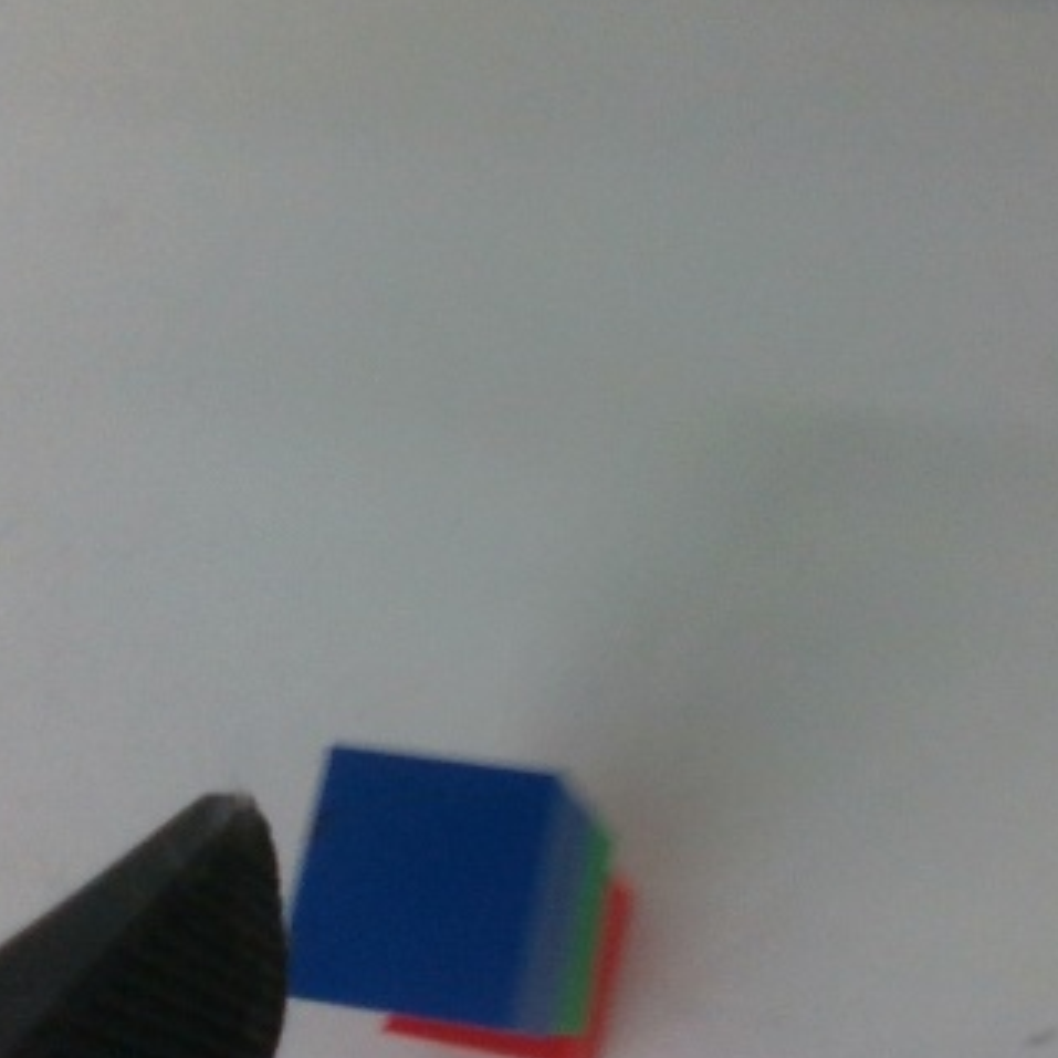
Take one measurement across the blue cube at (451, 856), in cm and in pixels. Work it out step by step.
Actual span ≈ 5.0 cm
Edge pixels: (427, 1015), (466, 763)
Apparent span = √((466 - 427)² + (1015 - 763)²) = 255 px
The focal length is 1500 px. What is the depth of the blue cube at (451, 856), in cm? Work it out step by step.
Depth = focal length × actual span / apparent span = 1500 × 5.0 / 255 = 29.4 cm
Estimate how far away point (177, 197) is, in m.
0.552
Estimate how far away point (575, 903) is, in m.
0.354
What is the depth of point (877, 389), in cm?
49.8
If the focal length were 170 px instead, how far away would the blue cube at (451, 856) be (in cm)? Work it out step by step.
Depth = focal length × actual span / apparent span = 170 × 5.0 / 255 = 3.3 cm
